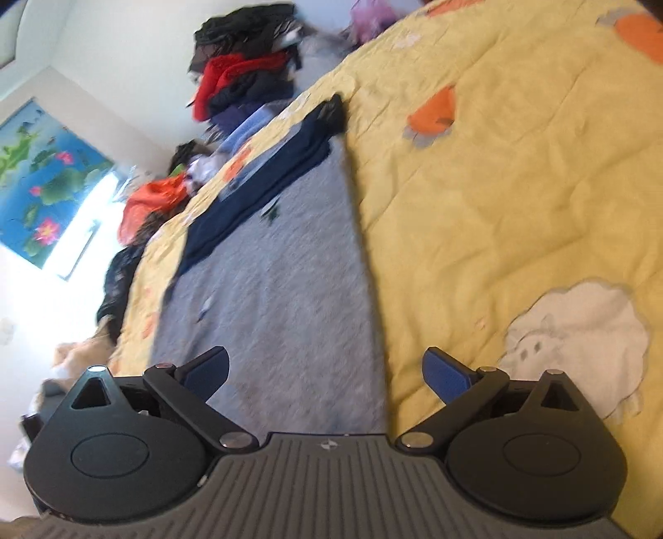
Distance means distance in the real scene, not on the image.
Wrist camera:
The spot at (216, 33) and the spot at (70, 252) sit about 1.9 m from each other.
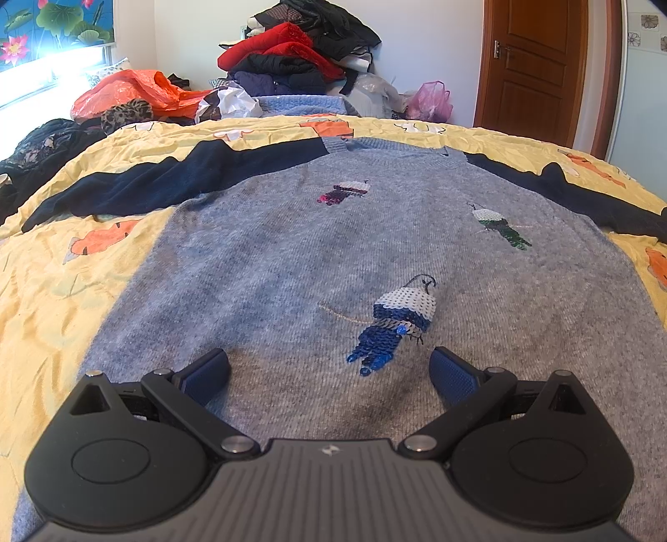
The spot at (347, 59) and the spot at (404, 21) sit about 0.7 m from each other.
